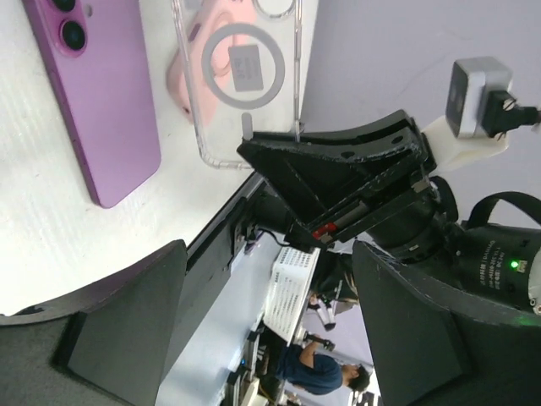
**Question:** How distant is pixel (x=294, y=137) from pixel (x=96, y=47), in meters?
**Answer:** roughly 0.136 m

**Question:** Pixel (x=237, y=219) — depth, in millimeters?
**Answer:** It's roughly 517 mm from the lens.

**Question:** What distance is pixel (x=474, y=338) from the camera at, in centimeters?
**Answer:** Its depth is about 6.1 cm.

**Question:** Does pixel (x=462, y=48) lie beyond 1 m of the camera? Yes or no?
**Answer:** no

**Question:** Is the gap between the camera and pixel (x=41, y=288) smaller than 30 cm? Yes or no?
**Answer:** yes

